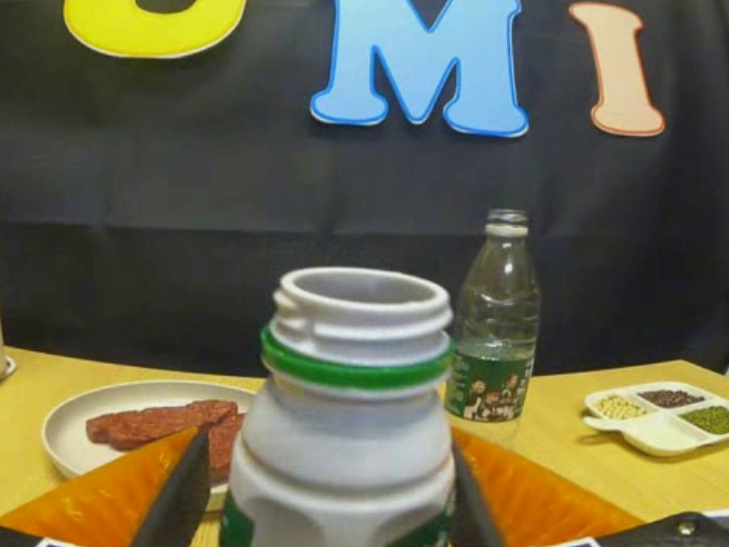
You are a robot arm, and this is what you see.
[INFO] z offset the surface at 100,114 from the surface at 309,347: 19.1 inches
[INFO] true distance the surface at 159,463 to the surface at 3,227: 24.7 inches
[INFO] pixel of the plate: 73,415
